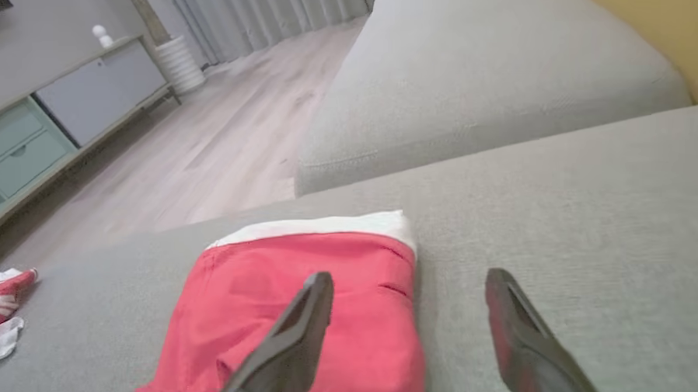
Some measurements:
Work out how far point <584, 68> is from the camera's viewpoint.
~48.1 cm
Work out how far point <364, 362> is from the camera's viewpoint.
~16.7 cm
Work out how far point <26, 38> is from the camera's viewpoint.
~251.3 cm
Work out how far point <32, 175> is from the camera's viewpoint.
~204.0 cm
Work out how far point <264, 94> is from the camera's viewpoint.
~247.4 cm
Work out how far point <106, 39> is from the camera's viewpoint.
~288.8 cm
